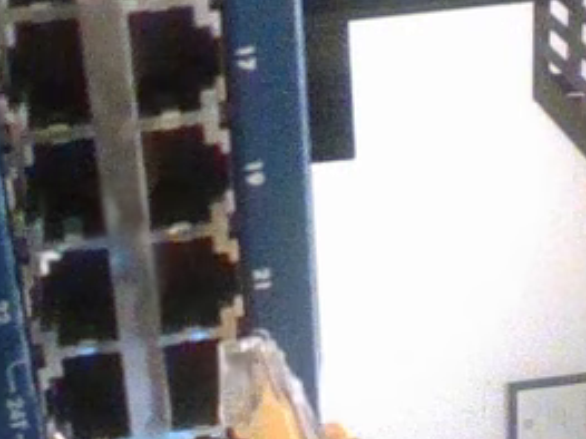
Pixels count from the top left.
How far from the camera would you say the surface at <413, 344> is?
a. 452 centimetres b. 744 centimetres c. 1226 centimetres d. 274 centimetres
d
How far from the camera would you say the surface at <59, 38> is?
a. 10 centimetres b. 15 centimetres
b
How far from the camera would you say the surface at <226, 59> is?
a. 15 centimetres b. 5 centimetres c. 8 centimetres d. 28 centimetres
a
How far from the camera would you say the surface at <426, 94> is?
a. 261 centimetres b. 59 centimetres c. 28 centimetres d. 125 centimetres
a
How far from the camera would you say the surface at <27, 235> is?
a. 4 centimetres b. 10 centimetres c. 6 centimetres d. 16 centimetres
d
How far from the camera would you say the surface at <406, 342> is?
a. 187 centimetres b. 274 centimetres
b
